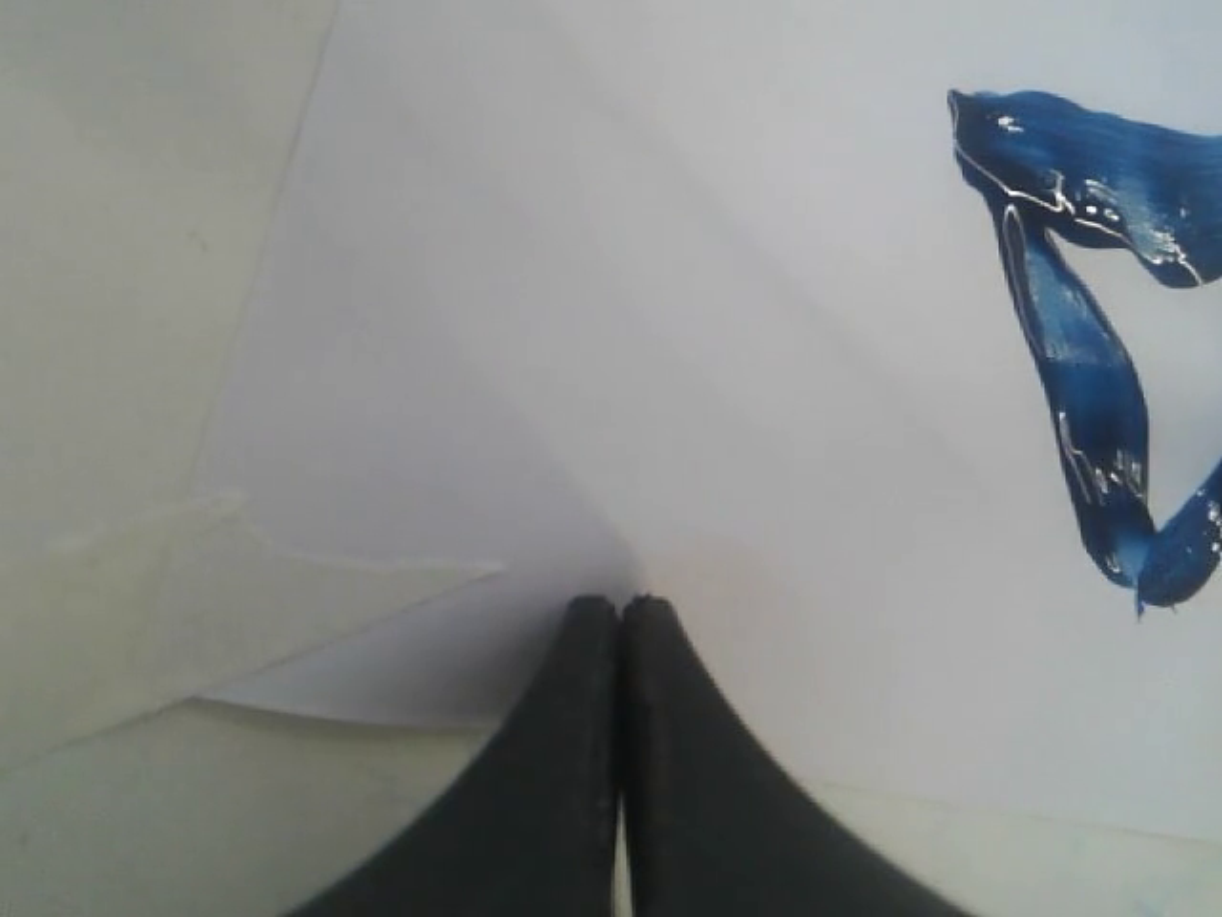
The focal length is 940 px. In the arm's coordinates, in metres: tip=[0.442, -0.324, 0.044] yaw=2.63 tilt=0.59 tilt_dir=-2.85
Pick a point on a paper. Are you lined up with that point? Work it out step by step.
Paper: at (631, 304)
Going straight down, the gripper lands at: (575, 645)
Offset right in the picture: about 0.008 m
Offset up in the picture: about 0.048 m
Picture right, in the arm's axes = (cos(yaw), sin(yaw)) = (cos(2.63), sin(2.63)) = (-0.872, 0.490)
Picture up, in the arm's axes = (-sin(yaw), cos(yaw)) = (-0.490, -0.872)
Move = offset right * picture right + offset up * picture up = 0.008 * (-0.872, 0.490) + 0.048 * (-0.490, -0.872) = (-0.030, -0.038) m
Target = tip + move = (0.442, -0.324) + (-0.030, -0.038) = (0.412, -0.362) m
Distance to move = sqrt((-0.030)^2 + (-0.038)^2) = 0.048 m
Lined up (within 0.02 m)? 0.048 >= 0.02, so no
